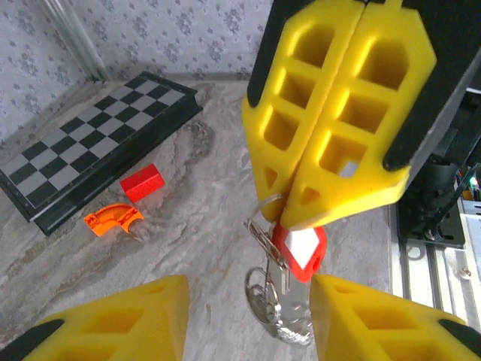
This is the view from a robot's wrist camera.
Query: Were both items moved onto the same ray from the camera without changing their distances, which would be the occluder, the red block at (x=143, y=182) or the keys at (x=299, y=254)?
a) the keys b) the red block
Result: a) the keys
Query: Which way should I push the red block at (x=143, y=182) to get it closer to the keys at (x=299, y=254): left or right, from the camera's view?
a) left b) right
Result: b) right
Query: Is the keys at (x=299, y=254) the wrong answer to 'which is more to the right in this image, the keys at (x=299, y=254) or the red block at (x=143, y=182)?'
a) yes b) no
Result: b) no
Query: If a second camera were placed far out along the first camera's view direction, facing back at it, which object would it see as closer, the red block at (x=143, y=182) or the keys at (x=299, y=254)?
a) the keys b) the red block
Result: b) the red block
